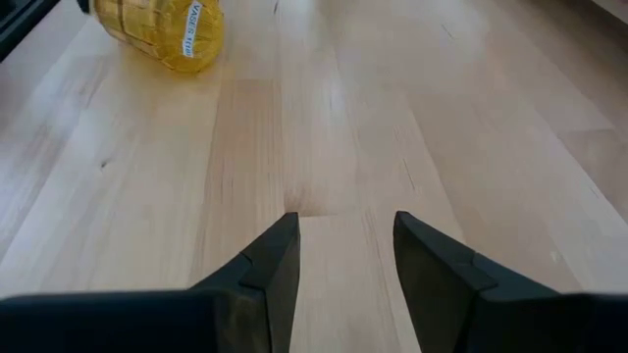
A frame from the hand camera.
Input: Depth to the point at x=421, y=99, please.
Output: roughly 0.240 m
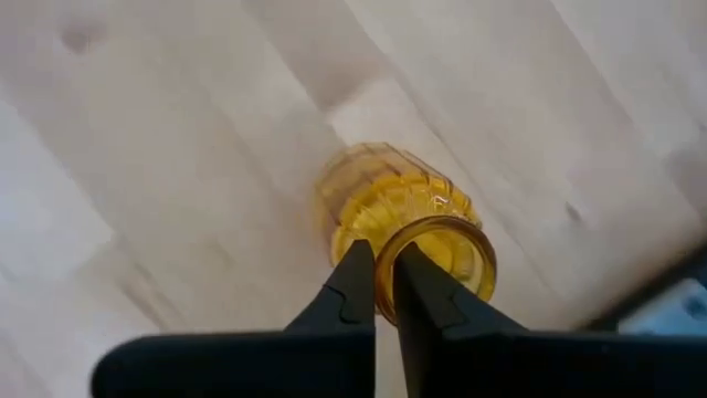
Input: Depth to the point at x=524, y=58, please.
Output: roughly 0.200 m
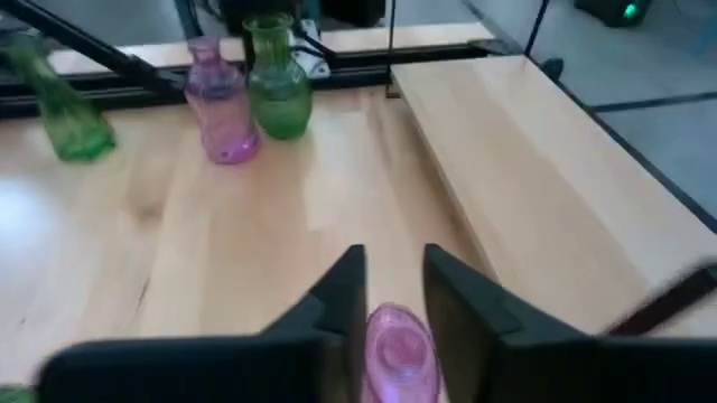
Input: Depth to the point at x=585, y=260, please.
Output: roughly 0.283 m
